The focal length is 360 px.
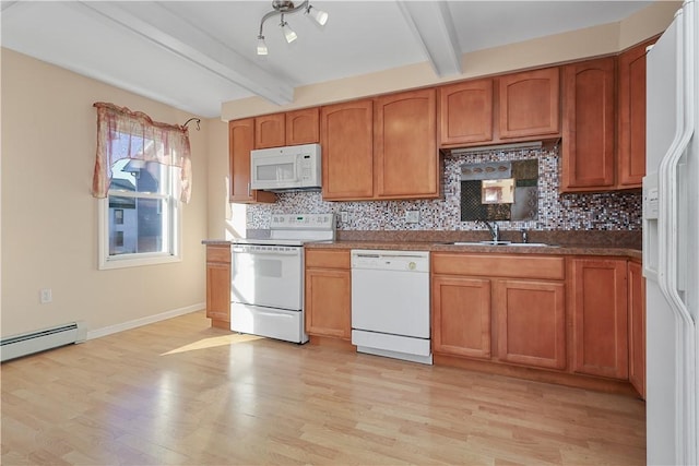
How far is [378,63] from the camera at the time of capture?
3.02 metres

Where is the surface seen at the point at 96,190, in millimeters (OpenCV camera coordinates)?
(-2302, -388, 3312)

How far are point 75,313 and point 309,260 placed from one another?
2.13 meters

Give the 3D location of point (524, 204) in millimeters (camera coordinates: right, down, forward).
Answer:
(1414, -229, 2936)

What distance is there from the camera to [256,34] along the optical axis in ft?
8.38

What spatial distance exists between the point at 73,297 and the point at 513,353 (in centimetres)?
363

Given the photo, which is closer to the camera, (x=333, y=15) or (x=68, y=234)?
(x=333, y=15)

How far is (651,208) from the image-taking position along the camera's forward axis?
4.19ft

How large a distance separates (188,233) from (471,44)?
3581mm

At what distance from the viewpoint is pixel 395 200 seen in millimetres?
3365

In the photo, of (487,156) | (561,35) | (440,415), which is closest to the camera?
(440,415)

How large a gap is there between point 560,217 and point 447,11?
5.64ft

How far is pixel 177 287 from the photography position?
4.21 meters

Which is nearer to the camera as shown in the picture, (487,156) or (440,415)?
(440,415)

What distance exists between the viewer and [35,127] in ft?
9.61

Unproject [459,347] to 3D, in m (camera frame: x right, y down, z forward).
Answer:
(0.79, 0.82, 2.60)

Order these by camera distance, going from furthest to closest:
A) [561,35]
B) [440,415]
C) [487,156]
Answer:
[487,156], [561,35], [440,415]

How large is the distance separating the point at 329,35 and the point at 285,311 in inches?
87.6

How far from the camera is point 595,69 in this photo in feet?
8.16

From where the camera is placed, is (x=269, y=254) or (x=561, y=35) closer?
(x=561, y=35)

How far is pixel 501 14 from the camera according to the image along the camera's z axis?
7.61 ft

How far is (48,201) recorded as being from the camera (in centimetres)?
302

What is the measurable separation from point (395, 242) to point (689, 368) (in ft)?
7.19
